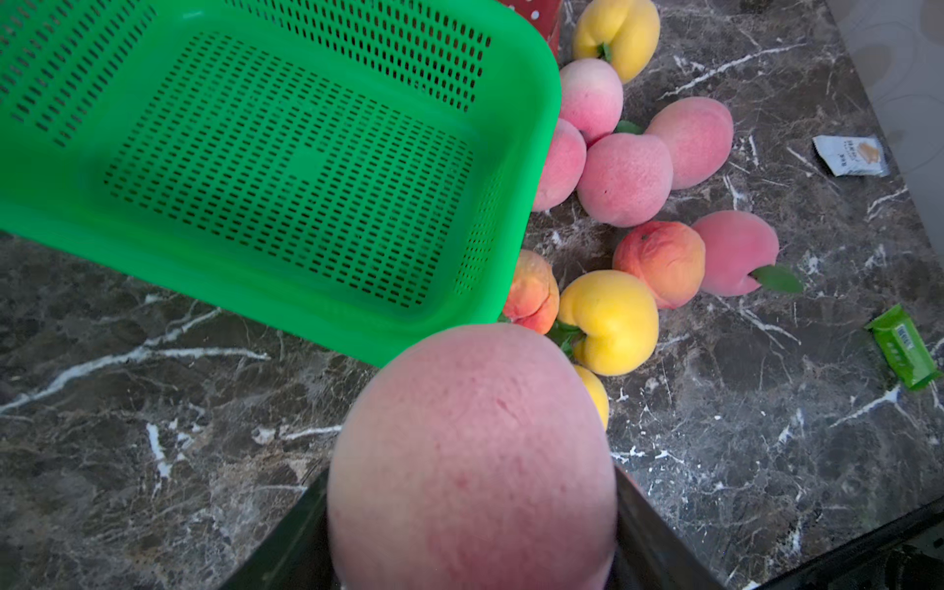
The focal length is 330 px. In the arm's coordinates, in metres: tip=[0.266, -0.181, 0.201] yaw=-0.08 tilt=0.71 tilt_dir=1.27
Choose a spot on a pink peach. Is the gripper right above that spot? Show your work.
Pink peach: at (470, 448)
Where the gripper would land: (468, 481)
Offset right in the picture ≈ -0.005 m
Offset up in the picture ≈ 0.015 m
Picture right, in the arm's axes = (cos(yaw), sin(yaw)) = (cos(-0.08), sin(-0.08)) = (0.997, -0.080)
Picture up, in the arm's axes = (-sin(yaw), cos(yaw)) = (0.080, 0.997)
Move = offset right × picture right + offset up × picture up = -0.005 × (0.997, -0.080) + 0.015 × (0.080, 0.997) = (-0.004, 0.015) m
New position = tip + move = (0.266, -0.181) + (-0.004, 0.015) = (0.262, -0.166) m
Length of the move = √((-0.004)² + 0.015²) = 0.016 m
Lined up (within 0.02 m)? 0.016 < 0.02, so yes
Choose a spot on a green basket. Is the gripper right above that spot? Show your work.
Green basket: at (532, 153)
Where the gripper would land: (468, 481)
Offset right in the picture ≈ 0.064 m
Offset up in the picture ≈ 0.172 m
Picture right, in the arm's axes = (cos(yaw), sin(yaw)) = (cos(-0.08), sin(-0.08)) = (0.997, -0.080)
Picture up, in the arm's axes = (-sin(yaw), cos(yaw)) = (0.080, 0.997)
Move = offset right × picture right + offset up × picture up = 0.064 × (0.997, -0.080) + 0.172 × (0.080, 0.997) = (0.078, 0.166) m
New position = tip + move = (0.266, -0.181) + (0.078, 0.166) = (0.344, -0.015) m
Length of the move = √(0.078² + 0.166²) = 0.183 m
Lined up (within 0.02 m)? 0.183 ≥ 0.02, so no
